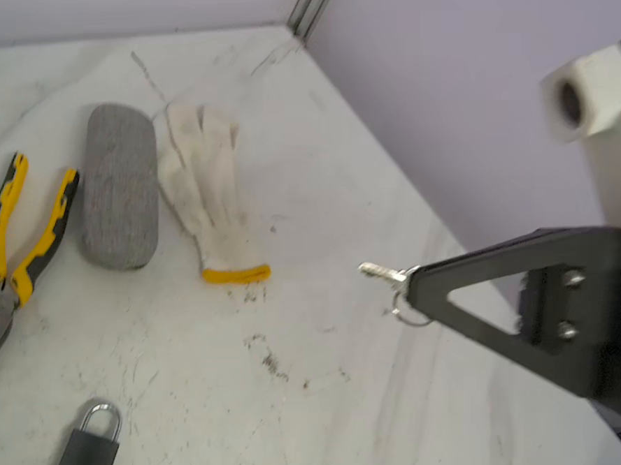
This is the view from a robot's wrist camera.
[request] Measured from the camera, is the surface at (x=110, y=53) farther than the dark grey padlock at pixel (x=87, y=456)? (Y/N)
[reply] Y.
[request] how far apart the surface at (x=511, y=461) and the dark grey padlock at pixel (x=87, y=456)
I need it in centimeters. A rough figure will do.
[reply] The segment joining the surface at (x=511, y=461) and the dark grey padlock at pixel (x=87, y=456) has a length of 41 centimeters.
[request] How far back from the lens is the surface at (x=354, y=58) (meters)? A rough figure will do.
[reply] The distance between the lens and the surface at (x=354, y=58) is 0.74 meters.
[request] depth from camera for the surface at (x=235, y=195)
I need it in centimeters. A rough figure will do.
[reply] The surface at (x=235, y=195) lies at roughly 47 centimeters from the camera.
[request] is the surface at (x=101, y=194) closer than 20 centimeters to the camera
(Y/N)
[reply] N.
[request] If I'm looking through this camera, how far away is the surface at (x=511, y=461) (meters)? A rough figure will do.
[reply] From where the picture was taken, the surface at (x=511, y=461) is about 0.48 meters away.
